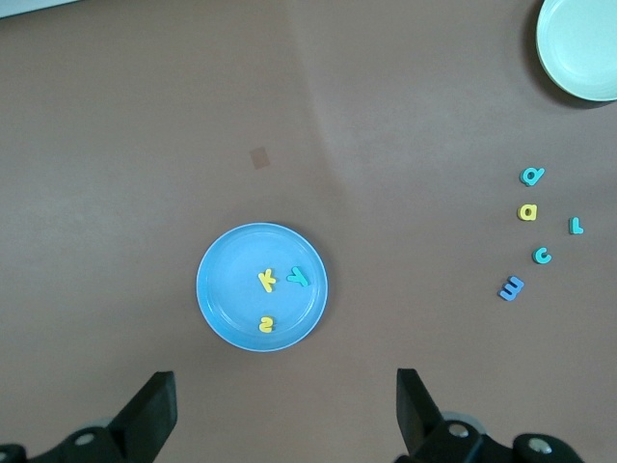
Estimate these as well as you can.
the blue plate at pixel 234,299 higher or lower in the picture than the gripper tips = higher
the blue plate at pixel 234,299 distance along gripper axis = 415mm
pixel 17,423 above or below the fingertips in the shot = below
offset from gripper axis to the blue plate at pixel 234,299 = 110mm to the left, 74mm down
